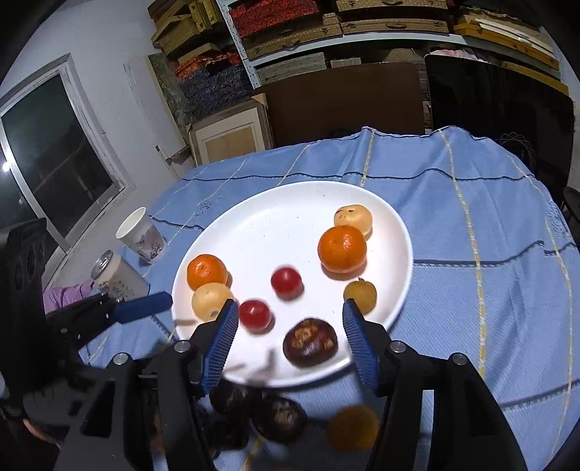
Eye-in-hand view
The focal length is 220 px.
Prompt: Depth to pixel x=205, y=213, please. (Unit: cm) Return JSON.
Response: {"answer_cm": 39.8}

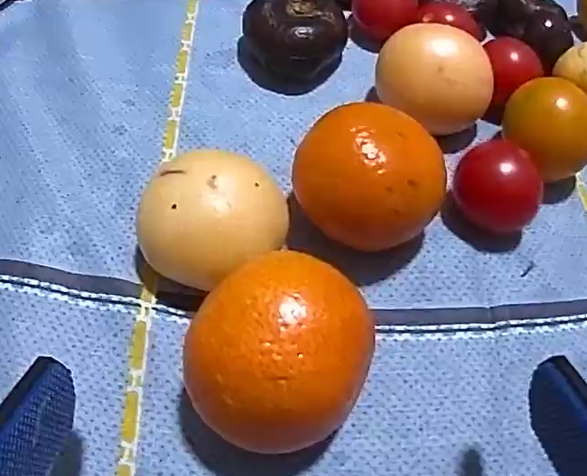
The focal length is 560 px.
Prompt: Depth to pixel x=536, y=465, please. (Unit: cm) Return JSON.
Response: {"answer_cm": 13.6}

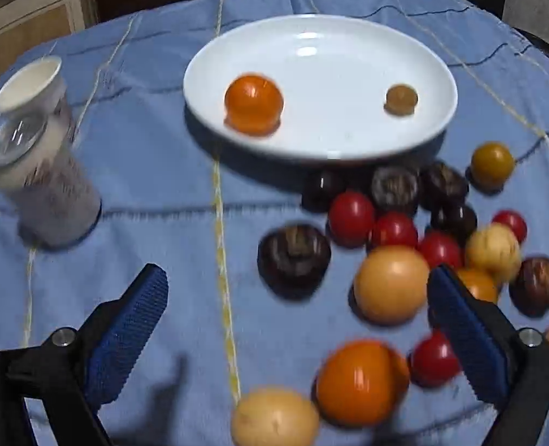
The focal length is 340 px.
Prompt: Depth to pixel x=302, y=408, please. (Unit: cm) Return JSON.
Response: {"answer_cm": 14.0}

